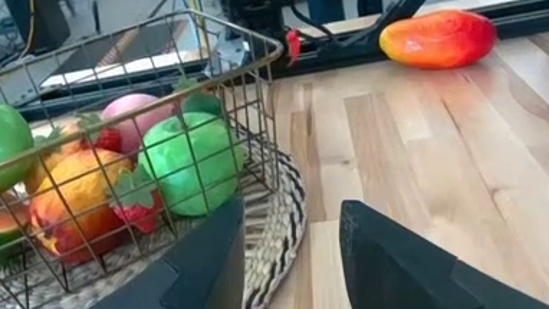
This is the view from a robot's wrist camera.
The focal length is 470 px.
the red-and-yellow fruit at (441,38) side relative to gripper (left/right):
right
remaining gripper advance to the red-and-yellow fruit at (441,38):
40.5 cm
